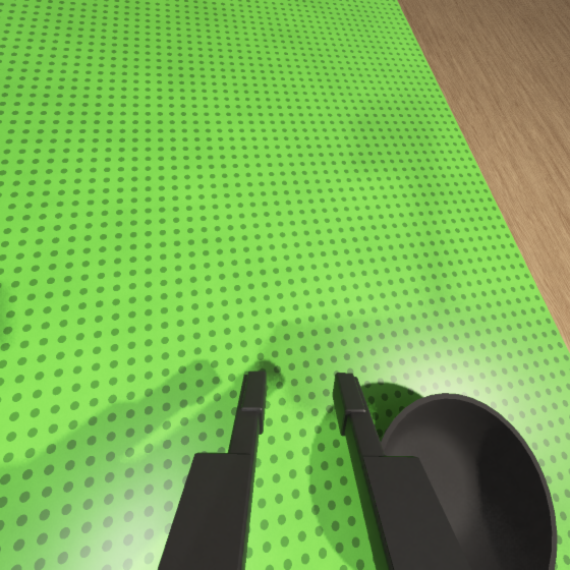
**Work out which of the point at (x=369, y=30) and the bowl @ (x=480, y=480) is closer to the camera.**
the bowl @ (x=480, y=480)

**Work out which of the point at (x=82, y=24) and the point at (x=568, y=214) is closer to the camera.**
the point at (x=82, y=24)

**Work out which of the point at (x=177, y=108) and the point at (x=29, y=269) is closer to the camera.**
the point at (x=29, y=269)

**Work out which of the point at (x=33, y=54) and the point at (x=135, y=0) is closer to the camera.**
the point at (x=33, y=54)

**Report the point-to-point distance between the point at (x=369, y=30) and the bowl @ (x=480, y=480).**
45.5 centimetres

